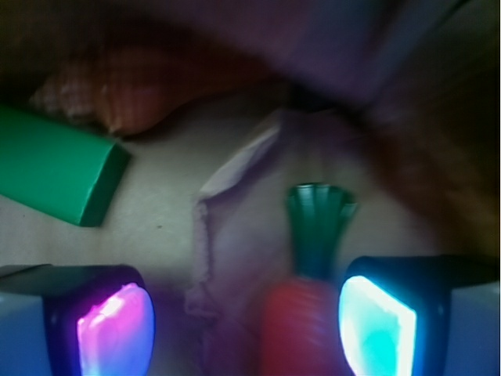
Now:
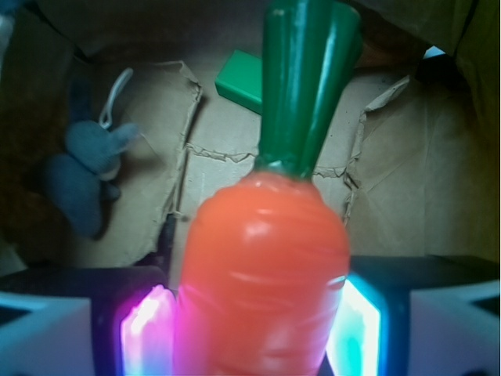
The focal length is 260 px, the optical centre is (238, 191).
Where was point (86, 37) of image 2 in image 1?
out of view
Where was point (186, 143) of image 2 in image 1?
out of view
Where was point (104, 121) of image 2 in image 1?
out of view
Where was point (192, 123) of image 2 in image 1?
out of view
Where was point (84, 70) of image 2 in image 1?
out of view
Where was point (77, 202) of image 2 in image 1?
out of view
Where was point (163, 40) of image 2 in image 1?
out of view
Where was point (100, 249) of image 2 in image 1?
out of view
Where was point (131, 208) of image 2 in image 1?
out of view
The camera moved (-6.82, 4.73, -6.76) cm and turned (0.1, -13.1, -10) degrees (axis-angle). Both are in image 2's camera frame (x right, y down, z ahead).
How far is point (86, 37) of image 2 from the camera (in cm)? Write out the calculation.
Same point in image 1: out of view, so can't triangulate
Depth by eye ≈ 16.0 cm
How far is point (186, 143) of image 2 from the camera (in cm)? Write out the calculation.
Same point in image 1: out of view, so can't triangulate
Depth by eye ≈ 17.4 cm
